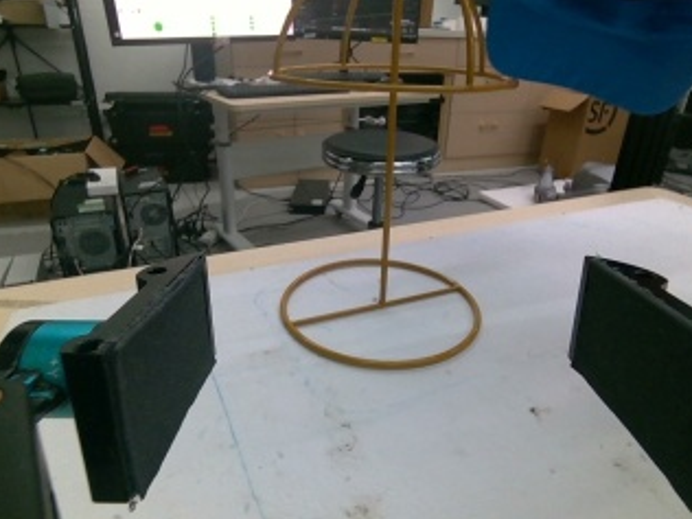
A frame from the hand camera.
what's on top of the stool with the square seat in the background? The stool's seat is round, not square.
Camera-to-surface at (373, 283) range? ~0.43 m
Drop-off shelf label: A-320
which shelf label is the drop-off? A-320
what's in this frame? A gold wire stand on a white tabletop between two black gripper fingers, with a blue cap-like item at the upper right and a cluttered lab behind.
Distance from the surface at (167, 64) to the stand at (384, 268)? ~2.94 m
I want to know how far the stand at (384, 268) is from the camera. ~0.38 m
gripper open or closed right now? Open
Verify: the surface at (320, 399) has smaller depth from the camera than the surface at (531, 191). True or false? true
